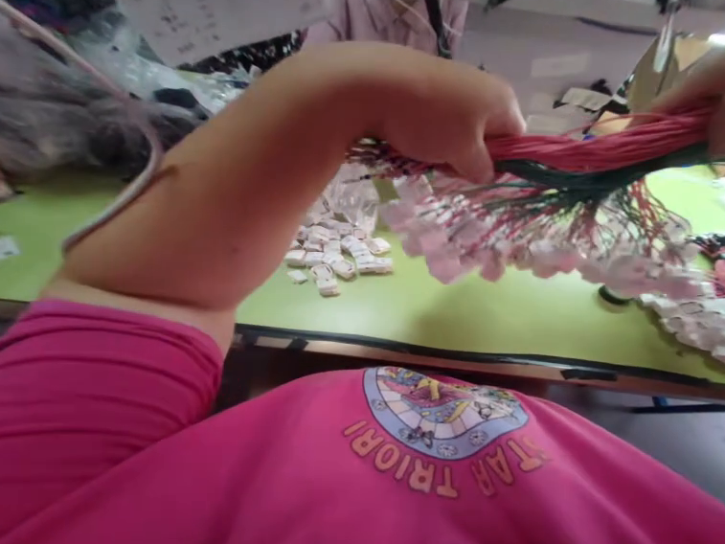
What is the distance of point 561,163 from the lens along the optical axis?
8.10 inches

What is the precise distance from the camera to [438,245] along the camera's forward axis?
256 mm

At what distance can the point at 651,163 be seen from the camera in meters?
0.207

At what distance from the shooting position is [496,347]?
372 mm

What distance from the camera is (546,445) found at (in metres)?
0.158

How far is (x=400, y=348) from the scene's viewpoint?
0.386 m

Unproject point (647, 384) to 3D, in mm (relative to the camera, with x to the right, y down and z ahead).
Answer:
(408, 212, 347)

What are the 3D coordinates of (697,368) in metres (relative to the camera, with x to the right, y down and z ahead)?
(0.484, 0.183, 0.343)

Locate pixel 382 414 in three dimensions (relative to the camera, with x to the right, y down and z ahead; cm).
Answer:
(1.5, 13.3, 19.9)

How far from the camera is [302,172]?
0.593 ft

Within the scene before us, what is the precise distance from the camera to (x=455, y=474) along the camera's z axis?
0.516ft

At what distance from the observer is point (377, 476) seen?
0.155 meters
